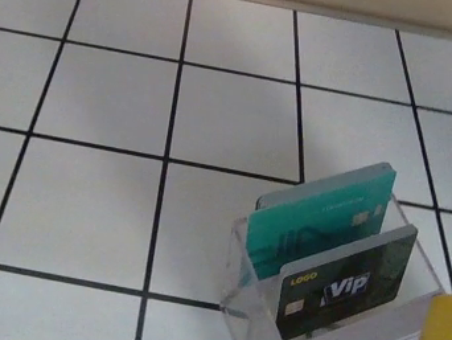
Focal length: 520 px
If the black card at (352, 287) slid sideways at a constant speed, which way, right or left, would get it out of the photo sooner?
Right.
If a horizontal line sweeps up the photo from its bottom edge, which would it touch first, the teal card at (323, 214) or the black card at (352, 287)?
The black card.
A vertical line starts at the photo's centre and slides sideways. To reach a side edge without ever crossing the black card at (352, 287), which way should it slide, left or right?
Left.
